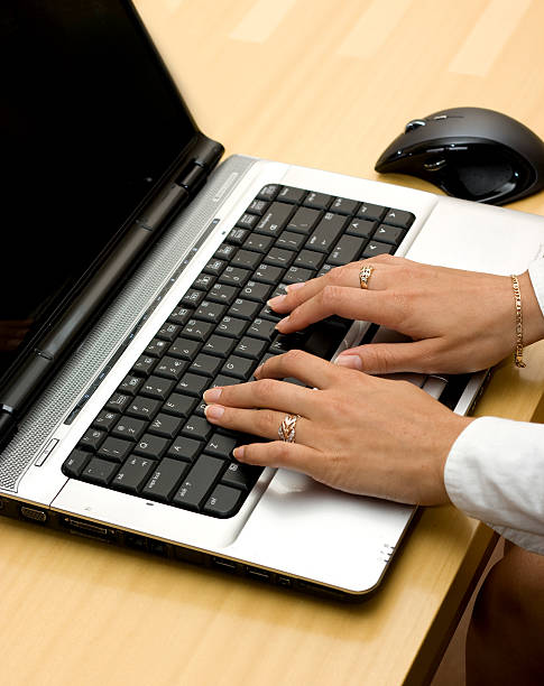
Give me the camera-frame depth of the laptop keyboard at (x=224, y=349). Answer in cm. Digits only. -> 97.3
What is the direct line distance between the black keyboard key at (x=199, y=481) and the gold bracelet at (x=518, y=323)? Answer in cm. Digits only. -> 24.7
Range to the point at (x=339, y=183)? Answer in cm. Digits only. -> 108.9
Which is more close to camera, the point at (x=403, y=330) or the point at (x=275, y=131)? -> point at (x=403, y=330)
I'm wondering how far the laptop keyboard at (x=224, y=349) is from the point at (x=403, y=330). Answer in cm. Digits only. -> 12.3
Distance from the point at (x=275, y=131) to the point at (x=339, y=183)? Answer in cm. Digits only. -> 11.1
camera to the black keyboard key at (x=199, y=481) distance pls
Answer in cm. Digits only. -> 89.0
